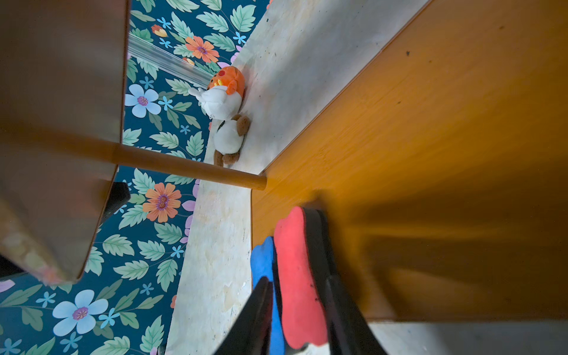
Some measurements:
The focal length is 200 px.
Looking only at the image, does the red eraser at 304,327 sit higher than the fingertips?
no
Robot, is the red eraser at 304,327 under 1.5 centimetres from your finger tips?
no
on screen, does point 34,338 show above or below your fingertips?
below
